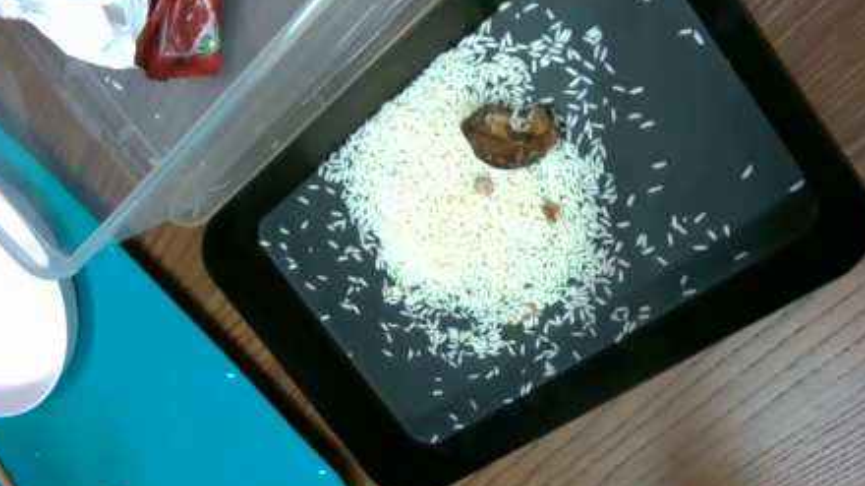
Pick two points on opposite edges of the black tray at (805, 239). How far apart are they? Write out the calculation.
Physical span ≈ 28.4 cm
Edge pixels: (287, 369), (767, 47)
Apparent span = √((767 - 287)² + (369 - 47)²) = 578 px
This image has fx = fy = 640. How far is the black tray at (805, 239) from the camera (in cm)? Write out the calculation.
Depth = focal length × physical span / apparent span = 640 × 28.4 / 578 = 31.4 cm
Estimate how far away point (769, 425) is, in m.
0.323
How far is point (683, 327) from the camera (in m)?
0.311
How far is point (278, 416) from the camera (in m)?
0.397
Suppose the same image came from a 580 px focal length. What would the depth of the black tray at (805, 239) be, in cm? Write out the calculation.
Depth = focal length × physical span / apparent span = 580 × 28.4 / 578 = 28.5 cm
